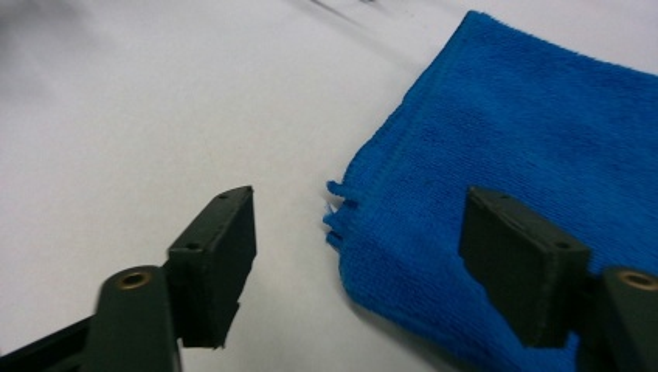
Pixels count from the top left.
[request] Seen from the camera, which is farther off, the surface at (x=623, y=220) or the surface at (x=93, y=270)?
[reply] the surface at (x=93, y=270)
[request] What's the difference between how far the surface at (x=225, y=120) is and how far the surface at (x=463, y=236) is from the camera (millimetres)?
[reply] about 95 mm
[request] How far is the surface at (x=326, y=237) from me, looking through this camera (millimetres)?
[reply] about 148 mm
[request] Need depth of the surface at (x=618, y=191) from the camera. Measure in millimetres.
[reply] about 137 mm
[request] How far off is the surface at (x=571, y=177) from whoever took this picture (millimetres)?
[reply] about 142 mm
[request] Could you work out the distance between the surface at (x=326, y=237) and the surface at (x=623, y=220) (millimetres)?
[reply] about 118 mm
